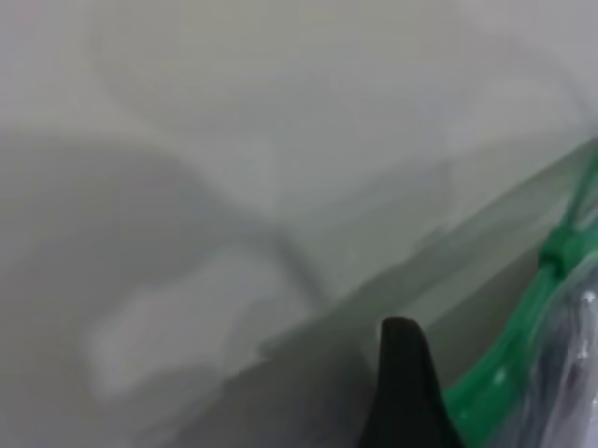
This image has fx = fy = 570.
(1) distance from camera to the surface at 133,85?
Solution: 12.5cm
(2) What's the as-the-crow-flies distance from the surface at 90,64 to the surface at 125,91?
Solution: 0.9cm
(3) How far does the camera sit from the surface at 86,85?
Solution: 12.1cm
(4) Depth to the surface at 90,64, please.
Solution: 12.1cm
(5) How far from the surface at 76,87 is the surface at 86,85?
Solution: 0.2cm
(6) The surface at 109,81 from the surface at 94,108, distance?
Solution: 0.7cm
